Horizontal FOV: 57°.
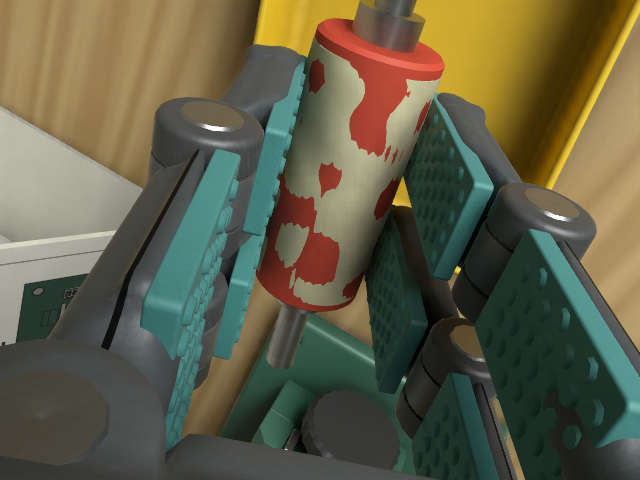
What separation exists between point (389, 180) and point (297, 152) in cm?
2.1

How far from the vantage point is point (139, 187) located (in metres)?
0.311

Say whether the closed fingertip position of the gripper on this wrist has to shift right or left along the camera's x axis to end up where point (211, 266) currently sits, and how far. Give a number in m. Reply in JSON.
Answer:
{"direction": "left", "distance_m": 0.016}

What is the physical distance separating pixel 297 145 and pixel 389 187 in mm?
22

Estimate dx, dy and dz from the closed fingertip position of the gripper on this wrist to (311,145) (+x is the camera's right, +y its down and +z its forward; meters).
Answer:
(-0.006, -0.013, -0.005)

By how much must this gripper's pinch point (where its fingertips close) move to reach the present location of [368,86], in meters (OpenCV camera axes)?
(0.005, -0.022, -0.015)

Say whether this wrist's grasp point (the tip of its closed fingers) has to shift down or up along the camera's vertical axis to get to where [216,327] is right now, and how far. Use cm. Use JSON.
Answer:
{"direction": "down", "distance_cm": 2.3}

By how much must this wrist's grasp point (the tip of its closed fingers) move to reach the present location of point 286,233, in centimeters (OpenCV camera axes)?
(-1.2, 0.6, 0.7)

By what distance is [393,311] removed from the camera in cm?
12.2

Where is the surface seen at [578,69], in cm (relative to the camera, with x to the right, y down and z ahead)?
(9.4, -6.2, 21.5)

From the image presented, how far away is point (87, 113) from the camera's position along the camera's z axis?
0.302m

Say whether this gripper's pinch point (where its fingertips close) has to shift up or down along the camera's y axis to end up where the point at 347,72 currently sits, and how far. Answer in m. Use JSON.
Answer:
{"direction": "up", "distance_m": 0.025}

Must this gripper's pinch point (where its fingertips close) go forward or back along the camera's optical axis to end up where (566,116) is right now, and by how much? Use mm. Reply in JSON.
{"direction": "forward", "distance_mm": 89}

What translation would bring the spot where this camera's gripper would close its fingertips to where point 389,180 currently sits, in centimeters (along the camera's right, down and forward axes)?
(1.1, -0.6, 0.0)

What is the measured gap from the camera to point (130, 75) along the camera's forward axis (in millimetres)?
284

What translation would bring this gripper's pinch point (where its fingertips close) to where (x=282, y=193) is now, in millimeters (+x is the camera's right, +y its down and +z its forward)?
(-13, -3, 6)

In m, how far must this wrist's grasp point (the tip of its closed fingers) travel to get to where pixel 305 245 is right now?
0.013

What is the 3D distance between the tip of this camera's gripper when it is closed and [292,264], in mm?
19

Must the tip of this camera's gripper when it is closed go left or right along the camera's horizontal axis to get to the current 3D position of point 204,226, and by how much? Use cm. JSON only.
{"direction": "left", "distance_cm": 1.6}

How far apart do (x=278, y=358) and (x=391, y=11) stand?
9.7 centimetres
